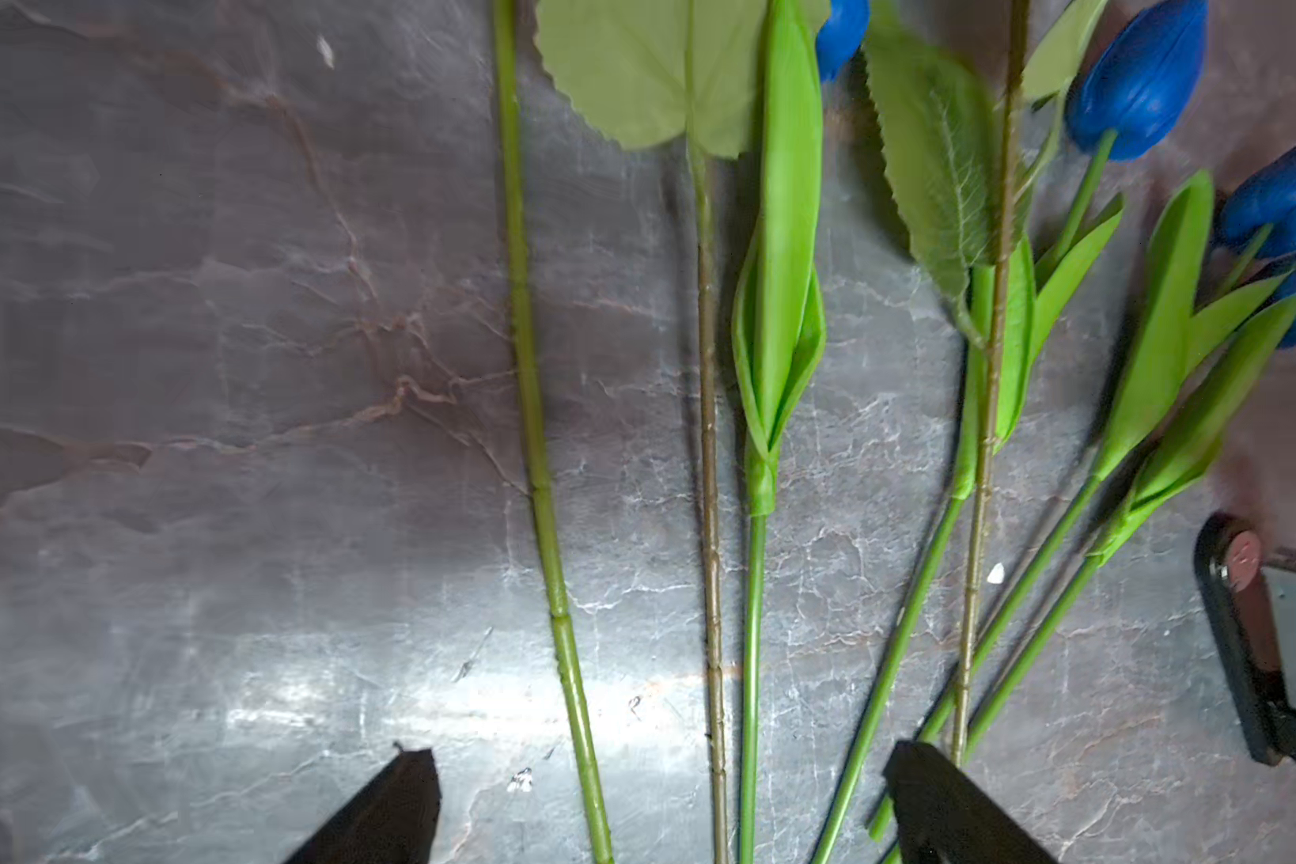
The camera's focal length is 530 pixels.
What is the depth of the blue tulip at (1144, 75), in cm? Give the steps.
Actual span ~ 3.1 cm
Endpoints: (1109, 47), (1185, 107)
Span in pixels = sqrt((1185 - 1109)**2 + (107 - 47)**2) = 97 px
Depth = focal length * actual span / span in pixels = 530 * 3.1 / 97 = 16.9 cm
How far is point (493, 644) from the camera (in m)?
0.15
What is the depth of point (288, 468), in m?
0.13
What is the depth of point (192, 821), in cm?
12.9
